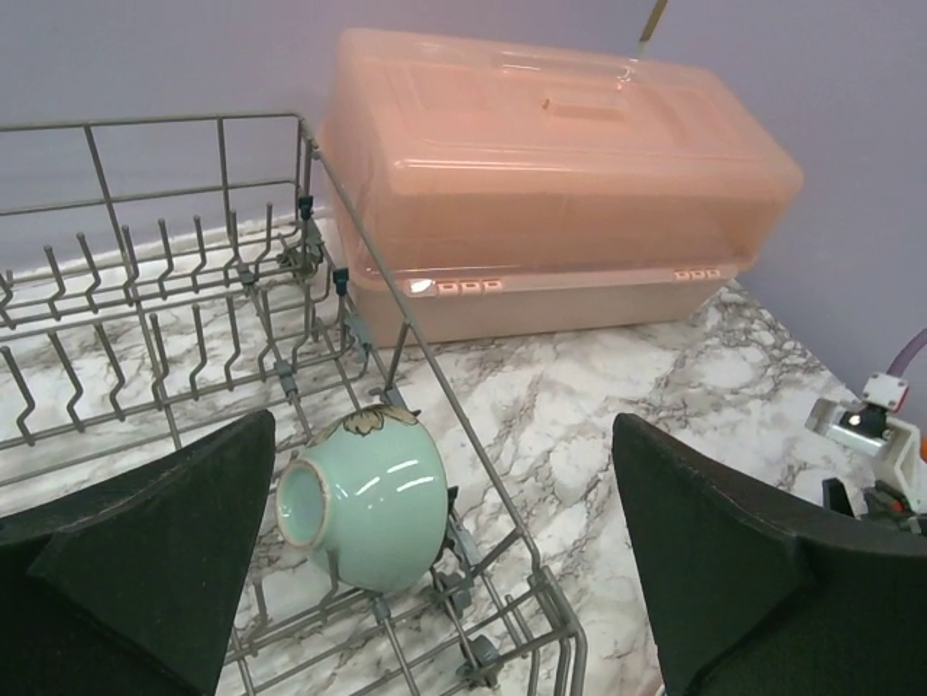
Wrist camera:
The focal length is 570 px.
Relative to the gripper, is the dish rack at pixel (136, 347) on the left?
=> Yep
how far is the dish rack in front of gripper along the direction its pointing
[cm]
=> ~23.3 cm
